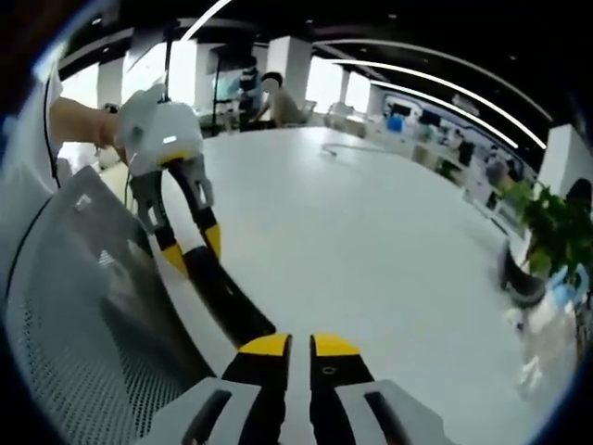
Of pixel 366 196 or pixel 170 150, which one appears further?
pixel 366 196

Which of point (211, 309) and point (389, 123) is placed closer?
point (211, 309)

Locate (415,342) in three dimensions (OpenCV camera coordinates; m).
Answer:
(0.137, 0.120, 0.175)

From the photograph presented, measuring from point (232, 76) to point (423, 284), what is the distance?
7.871 feet

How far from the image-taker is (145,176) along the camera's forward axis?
0.487 feet

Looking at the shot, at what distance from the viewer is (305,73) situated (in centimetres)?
269.4

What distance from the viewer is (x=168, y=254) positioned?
0.183m

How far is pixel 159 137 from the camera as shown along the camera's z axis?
0.109 m

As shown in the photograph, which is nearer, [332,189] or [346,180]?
[332,189]

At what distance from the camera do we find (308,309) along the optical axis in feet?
0.667

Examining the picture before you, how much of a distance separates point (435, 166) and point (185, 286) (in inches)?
160.37

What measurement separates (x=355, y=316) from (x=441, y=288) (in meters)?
0.165

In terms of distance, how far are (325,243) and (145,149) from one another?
25.3cm

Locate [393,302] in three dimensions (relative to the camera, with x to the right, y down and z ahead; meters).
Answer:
(0.121, 0.081, 0.218)

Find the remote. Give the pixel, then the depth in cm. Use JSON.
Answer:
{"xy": [227, 301], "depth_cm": 18.8}

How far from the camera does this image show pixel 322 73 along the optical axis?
332.1cm

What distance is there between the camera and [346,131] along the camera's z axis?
7.989ft

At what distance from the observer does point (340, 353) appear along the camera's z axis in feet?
0.245
